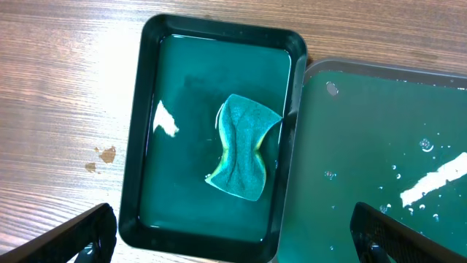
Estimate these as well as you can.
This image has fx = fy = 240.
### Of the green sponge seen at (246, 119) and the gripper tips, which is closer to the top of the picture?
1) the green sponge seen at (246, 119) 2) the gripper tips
1

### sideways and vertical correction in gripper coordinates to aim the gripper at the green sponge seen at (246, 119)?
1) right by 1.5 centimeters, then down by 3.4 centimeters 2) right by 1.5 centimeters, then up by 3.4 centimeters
1

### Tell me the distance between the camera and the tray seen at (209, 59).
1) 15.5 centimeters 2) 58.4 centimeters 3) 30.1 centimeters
3

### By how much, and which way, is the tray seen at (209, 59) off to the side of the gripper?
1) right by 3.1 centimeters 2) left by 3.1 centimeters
2

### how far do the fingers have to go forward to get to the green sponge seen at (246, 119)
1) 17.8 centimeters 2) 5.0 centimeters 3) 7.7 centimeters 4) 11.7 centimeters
1

